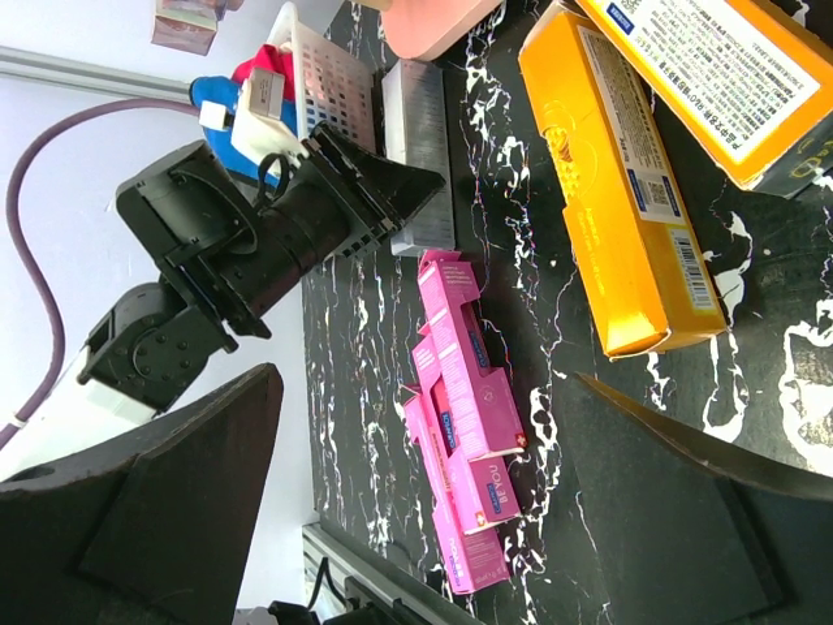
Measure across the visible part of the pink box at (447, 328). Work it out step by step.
Real size: about 17.1 cm
Opposite edges: (424, 257), (488, 455)
Apparent size = sqrt((488 - 424)^2 + (455 - 257)^2) = 208 px
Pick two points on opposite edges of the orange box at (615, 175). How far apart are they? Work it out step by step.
Real size: about 5.5 cm
Opposite edges: (564, 193), (666, 159)
Apparent size = sqrt((666 - 564)^2 + (193 - 159)^2) = 108 px
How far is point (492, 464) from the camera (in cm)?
39.2
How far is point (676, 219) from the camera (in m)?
0.256
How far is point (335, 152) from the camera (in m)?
0.384
